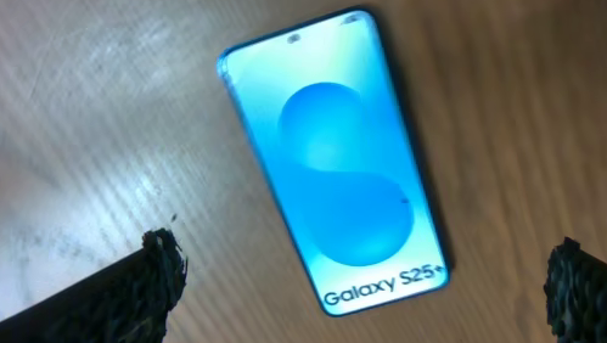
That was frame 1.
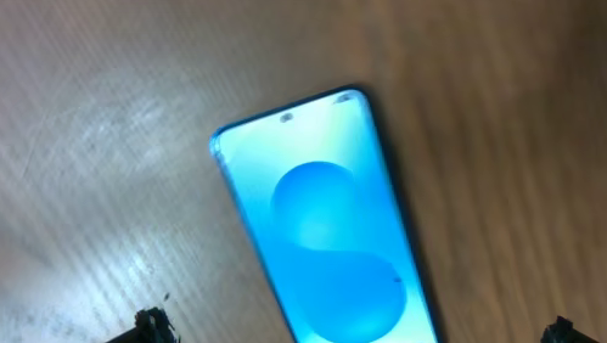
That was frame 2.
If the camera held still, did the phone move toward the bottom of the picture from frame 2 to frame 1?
No
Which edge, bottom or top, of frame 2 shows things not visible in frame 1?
Top
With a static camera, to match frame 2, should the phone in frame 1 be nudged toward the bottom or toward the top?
Toward the bottom
